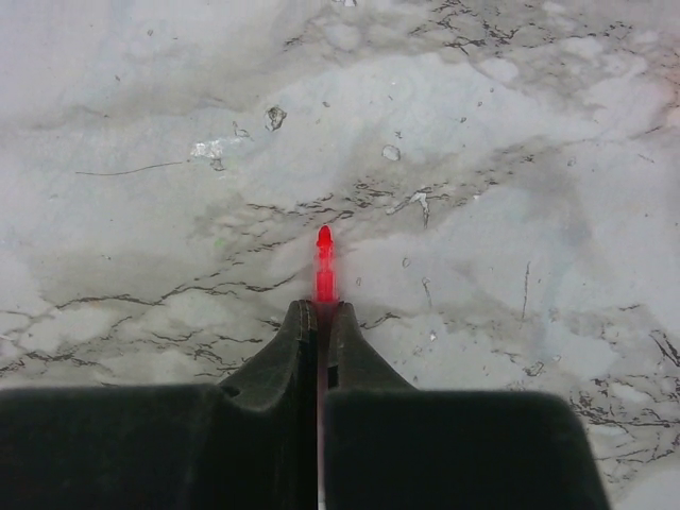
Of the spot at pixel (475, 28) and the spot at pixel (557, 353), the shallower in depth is the spot at pixel (475, 28).
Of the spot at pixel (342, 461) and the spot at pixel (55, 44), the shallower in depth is the spot at pixel (342, 461).
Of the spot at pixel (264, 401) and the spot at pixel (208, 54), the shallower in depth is the spot at pixel (264, 401).
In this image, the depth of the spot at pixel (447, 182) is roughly 14.9 centimeters.
